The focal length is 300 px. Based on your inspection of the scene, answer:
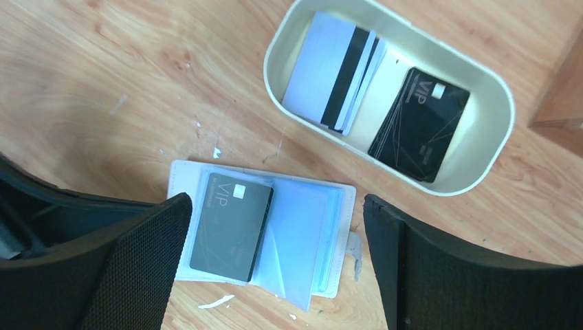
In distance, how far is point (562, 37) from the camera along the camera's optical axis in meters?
0.260

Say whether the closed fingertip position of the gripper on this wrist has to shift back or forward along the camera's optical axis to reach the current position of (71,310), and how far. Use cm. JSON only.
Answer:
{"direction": "back", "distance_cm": 8.1}

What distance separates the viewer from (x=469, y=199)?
0.269m

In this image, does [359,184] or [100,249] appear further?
[359,184]

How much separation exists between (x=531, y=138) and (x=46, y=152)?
0.433m

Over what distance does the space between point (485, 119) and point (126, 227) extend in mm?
267

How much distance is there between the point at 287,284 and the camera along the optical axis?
25.1cm

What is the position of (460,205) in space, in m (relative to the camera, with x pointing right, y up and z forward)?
(0.158, -0.038, 0.270)

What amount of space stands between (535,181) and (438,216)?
9.6cm

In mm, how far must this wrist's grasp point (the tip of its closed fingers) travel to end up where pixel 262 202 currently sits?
97

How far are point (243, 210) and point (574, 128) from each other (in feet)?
0.875

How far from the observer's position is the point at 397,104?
0.824 ft

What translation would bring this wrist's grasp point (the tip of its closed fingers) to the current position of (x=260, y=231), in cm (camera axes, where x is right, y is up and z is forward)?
(-1.7, -3.7, 9.8)

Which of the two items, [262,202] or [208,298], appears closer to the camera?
[262,202]

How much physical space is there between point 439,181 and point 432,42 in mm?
114

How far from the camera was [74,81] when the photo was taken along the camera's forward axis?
25.1cm

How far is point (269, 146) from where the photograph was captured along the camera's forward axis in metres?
0.260

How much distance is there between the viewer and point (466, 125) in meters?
0.254

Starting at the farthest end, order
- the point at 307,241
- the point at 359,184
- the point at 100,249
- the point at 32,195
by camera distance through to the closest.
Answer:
the point at 359,184 > the point at 307,241 > the point at 32,195 > the point at 100,249

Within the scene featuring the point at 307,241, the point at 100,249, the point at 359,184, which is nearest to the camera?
the point at 100,249

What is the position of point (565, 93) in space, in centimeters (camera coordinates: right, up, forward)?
(23.1, 5.9, 24.5)

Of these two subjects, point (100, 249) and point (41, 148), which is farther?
point (41, 148)

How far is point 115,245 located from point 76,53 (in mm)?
240

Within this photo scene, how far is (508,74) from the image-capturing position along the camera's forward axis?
0.262 metres

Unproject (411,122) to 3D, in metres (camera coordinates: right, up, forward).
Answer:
(0.105, 0.035, 0.251)

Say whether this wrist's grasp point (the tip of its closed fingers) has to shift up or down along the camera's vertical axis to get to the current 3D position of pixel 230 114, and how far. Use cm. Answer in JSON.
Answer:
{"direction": "up", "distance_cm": 6.2}

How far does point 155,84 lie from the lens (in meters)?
0.253
